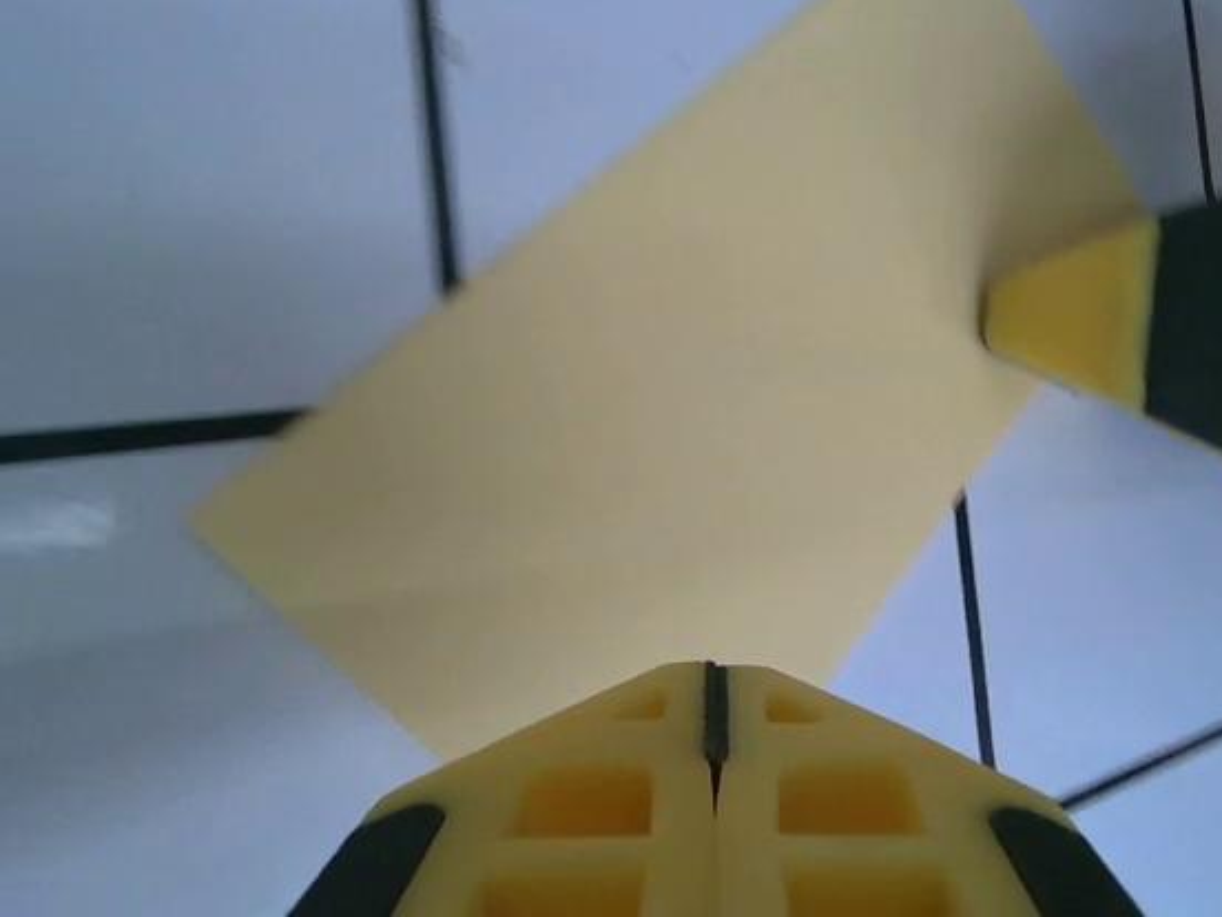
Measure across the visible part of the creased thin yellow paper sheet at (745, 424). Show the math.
Physical size ≈ 9.5 cm
Edges: (565, 204), (884, 593)
Size in the image = √((884 - 565)² + (593 - 204)²) = 503 px
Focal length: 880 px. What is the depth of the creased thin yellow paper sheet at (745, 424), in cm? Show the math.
Depth = focal length · physical size / size in the image = 880 · 9.5 / 503 = 16.6 cm
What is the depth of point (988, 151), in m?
0.192
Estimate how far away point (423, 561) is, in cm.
13.1
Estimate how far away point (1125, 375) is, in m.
0.156
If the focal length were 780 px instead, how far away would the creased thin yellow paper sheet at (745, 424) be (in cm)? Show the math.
Depth = focal length · physical size / size in the image = 780 · 9.5 / 503 = 14.7 cm
